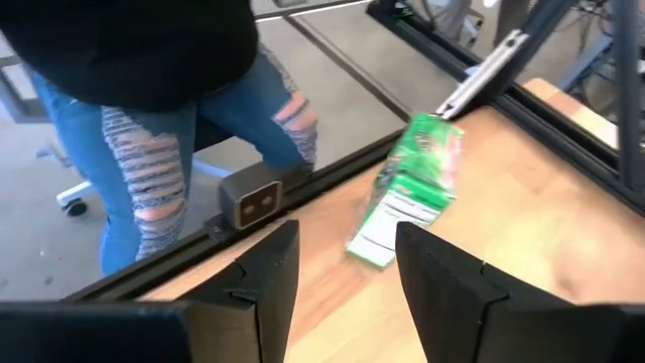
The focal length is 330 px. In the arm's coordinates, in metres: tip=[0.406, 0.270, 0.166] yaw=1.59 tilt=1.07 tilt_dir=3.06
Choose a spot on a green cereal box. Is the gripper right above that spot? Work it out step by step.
Green cereal box: pixel (413, 188)
Where the gripper would land: (287, 356)
Gap right in the picture ≈ 0.063 m
Gap up in the picture ≈ 0.078 m
Picture right, in the arm's axes = (cos(yaw), sin(yaw)) = (cos(1.59), sin(1.59)) = (-0.019, 1.000)
Picture up, in the arm's axes = (-sin(yaw), cos(yaw)) = (-1.000, -0.019)
Move = gap right · picture right + gap up · picture up = 0.063 · (-0.019, 1.000) + 0.078 · (-1.000, -0.019) = (-0.079, 0.062) m
New position = tip + move = (0.406, 0.270) + (-0.079, 0.062) = (0.327, 0.332) m
Distance to move = √((-0.079)² + 0.062²) = 0.100 m
Lined up (within 0.02 m)? 0.100 ≥ 0.02, so no
